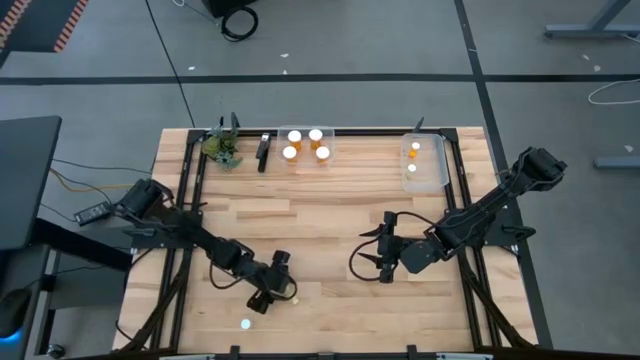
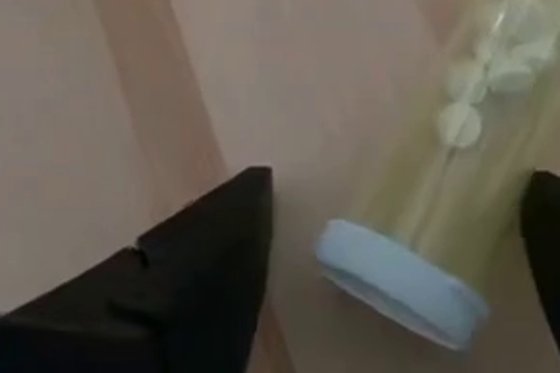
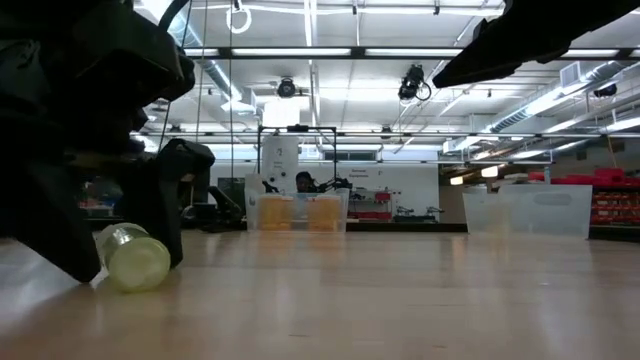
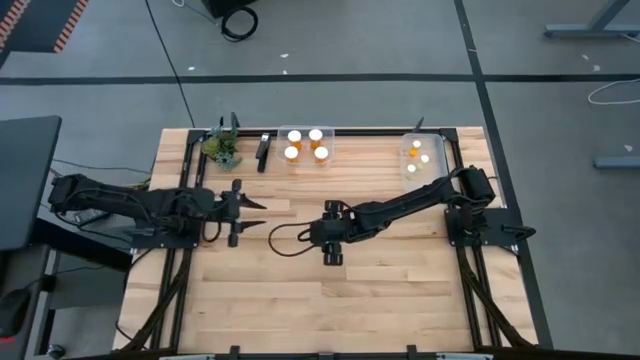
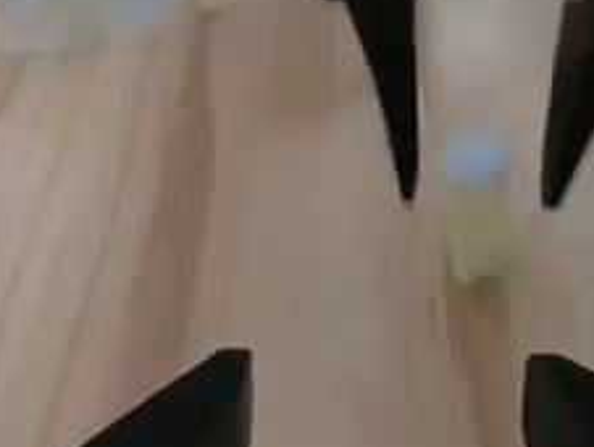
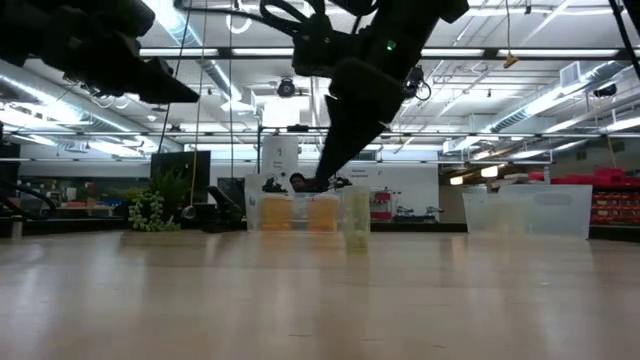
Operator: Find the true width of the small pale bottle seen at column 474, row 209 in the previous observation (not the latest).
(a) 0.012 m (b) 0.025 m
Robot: (b)
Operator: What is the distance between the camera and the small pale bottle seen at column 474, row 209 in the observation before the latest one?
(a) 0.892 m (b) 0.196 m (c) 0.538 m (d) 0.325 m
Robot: (d)
